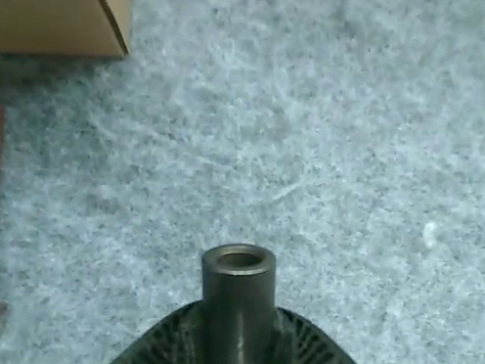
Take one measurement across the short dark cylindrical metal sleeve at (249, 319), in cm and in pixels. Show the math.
Real size ≈ 1.8 cm
Opposite edges: (204, 319), (275, 319)
Size in pixels = 275 - 204 = 71 px
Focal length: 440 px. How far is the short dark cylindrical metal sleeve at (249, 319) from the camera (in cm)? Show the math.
Depth = focal length · real size / size in pixels = 440 · 1.8 / 71 = 11.2 cm
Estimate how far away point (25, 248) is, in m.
0.148
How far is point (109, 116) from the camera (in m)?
0.153
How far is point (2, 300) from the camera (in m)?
0.147
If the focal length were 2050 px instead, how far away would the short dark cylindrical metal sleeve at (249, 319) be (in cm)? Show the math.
Depth = focal length · real size / size in pixels = 2050 · 1.8 / 71 = 52.0 cm
